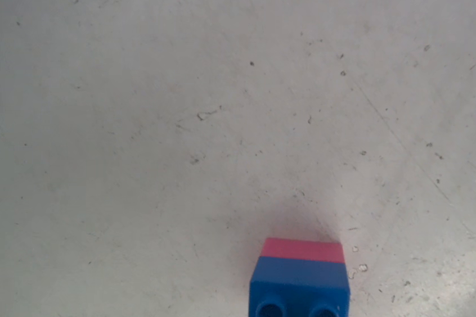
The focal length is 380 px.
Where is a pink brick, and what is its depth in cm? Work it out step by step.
Pixel: (320, 251)
Opposite edges: (263, 246), (344, 253)
Apparent size = √((344 - 263)² + (253 - 246)²) = 81 px
Physical size ≈ 3.0 cm
Depth = focal length × physical size / apparent size = 380 × 3.0 / 81 = 14.1 cm
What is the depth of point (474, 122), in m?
0.138
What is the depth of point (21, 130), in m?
0.147
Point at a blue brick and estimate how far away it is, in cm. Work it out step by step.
Pixel: (297, 307)
Opposite edges: (249, 306), (347, 311)
Apparent size = √((347 - 249)² + (311 - 306)²) = 98 px
Physical size ≈ 2.9 cm
Depth = focal length × physical size / apparent size = 380 × 2.9 / 98 = 11.2 cm
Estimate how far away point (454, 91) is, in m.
0.136
